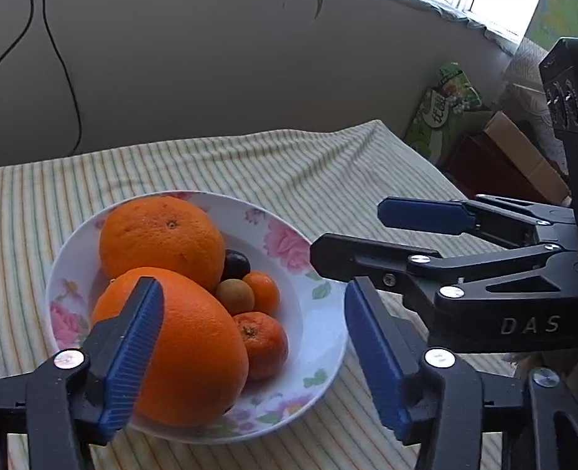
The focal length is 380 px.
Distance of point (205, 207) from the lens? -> The camera is 26.8 centimeters from point (205, 207).
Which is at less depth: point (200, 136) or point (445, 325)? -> Point (445, 325) is in front.
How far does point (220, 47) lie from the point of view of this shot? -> Roughly 50.1 centimeters from the viewpoint.
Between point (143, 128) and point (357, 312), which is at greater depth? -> point (143, 128)
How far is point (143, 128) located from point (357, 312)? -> Around 51.8 centimeters, point to point.
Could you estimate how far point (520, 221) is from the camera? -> I'd estimate 16.7 centimeters.
